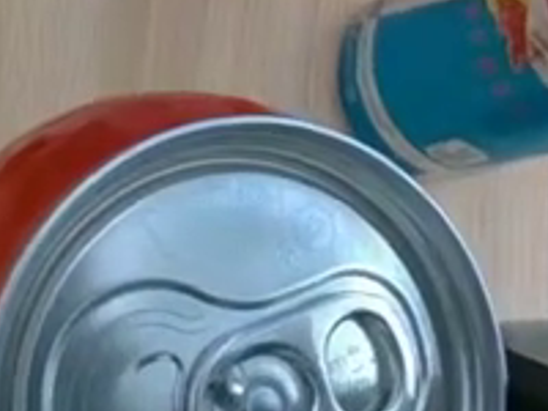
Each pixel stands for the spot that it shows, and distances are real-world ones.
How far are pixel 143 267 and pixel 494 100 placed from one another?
0.139 metres

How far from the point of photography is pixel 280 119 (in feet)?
0.284

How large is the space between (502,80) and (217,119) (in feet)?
0.416

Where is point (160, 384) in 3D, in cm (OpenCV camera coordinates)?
(-1.1, 1.7, 8.1)

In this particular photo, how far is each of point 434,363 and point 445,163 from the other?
0.476 ft

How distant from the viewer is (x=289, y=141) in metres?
0.088

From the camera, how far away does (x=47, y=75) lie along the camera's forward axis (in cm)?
20.6

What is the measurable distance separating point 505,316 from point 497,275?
1.1 centimetres

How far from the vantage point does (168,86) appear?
0.222 metres

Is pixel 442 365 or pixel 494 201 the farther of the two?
pixel 494 201

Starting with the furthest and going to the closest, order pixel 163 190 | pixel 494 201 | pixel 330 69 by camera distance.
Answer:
pixel 494 201 → pixel 330 69 → pixel 163 190

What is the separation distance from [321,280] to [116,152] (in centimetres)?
2.4

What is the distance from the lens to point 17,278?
75 mm

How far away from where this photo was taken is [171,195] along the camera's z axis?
0.083m

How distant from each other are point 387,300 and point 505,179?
18.8 centimetres

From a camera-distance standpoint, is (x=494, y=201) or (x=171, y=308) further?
(x=494, y=201)

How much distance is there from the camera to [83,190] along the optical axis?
78mm

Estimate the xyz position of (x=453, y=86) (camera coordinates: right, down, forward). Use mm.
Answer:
(38, -27, 210)

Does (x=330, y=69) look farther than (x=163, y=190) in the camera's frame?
Yes

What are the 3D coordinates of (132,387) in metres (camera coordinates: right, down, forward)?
(-0.013, 0.017, 0.080)

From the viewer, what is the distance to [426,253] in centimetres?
9.4

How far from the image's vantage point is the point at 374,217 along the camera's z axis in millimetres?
92

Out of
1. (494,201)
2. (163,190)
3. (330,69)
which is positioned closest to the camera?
(163,190)
